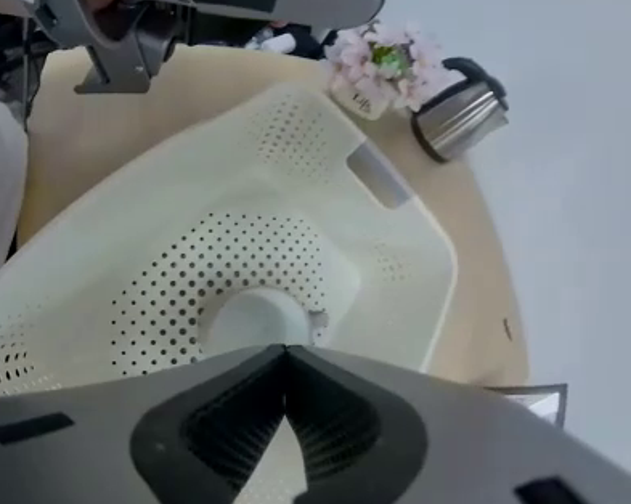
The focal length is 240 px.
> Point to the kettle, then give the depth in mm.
(463, 111), 448 mm
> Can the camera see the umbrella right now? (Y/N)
N
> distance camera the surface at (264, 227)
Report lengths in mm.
~280 mm
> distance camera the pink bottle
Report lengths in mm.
Not in this picture
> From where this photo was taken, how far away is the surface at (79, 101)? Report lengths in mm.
~186 mm
